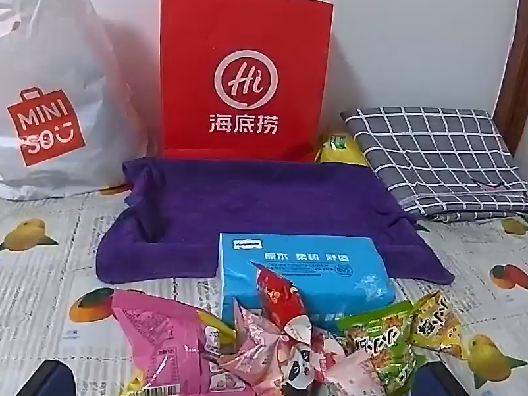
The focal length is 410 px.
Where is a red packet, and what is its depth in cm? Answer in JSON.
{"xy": [281, 299], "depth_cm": 29.1}
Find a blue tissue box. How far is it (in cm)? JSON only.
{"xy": [304, 273], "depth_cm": 34.7}
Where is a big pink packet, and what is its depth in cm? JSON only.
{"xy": [172, 358], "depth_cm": 27.3}
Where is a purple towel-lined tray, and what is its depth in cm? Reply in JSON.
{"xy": [251, 200], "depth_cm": 54.5}
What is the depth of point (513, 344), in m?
0.362
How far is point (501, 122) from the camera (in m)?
0.705
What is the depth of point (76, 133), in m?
0.474
